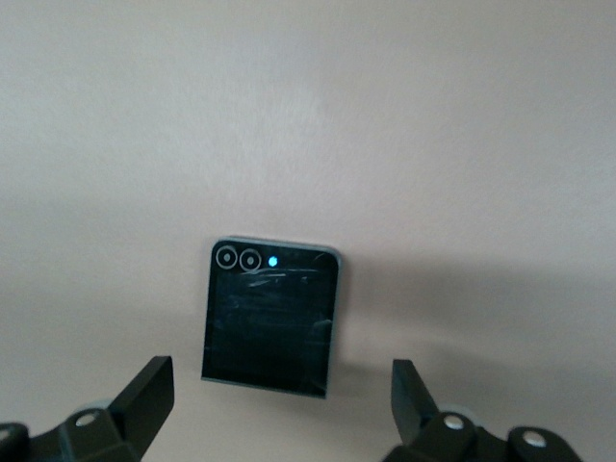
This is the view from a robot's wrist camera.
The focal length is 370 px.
### Would a move to the left bring the gripper in line with the phone seen at 271,317?
yes

